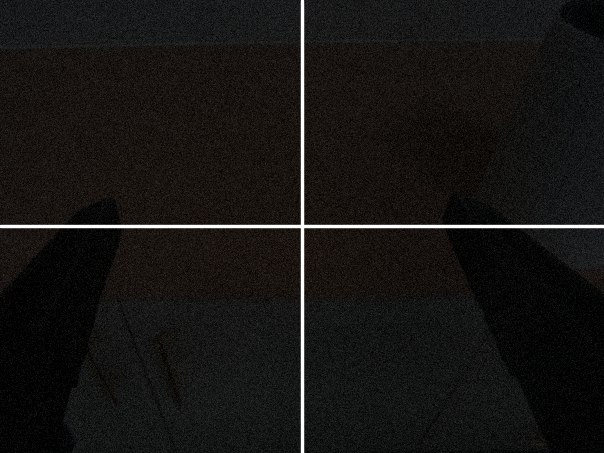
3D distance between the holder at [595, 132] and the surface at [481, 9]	610 mm
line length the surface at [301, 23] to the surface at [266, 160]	424 mm
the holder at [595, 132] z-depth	368 mm
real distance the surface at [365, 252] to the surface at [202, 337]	197 mm
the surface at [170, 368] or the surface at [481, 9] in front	the surface at [170, 368]
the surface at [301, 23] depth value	845 mm
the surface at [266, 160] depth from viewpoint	559 mm
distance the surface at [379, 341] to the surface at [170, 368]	244 mm
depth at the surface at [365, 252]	451 mm
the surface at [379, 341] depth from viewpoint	505 mm
